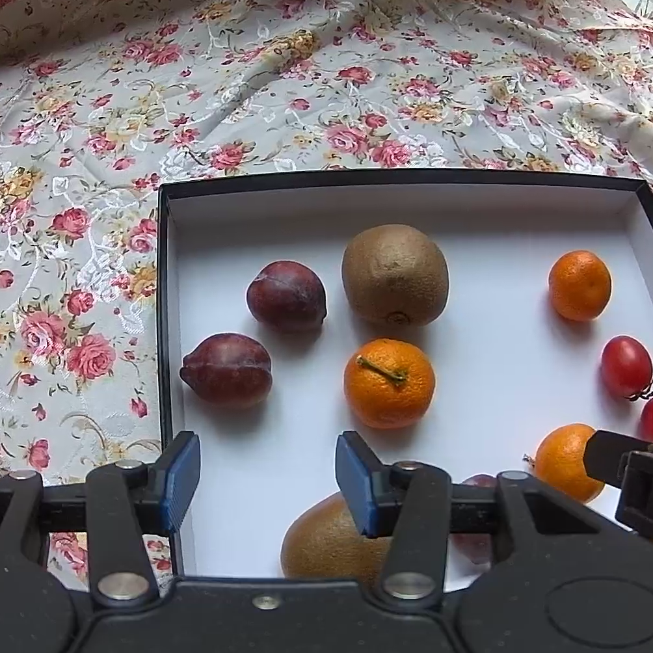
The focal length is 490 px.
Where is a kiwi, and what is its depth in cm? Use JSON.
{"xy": [395, 270], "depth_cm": 21.7}
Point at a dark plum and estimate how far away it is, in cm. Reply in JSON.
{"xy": [226, 371], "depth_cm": 21.6}
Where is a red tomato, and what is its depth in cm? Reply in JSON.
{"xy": [627, 371], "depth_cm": 22.1}
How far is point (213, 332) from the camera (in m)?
0.252
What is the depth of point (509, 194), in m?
0.265
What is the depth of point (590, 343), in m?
0.251
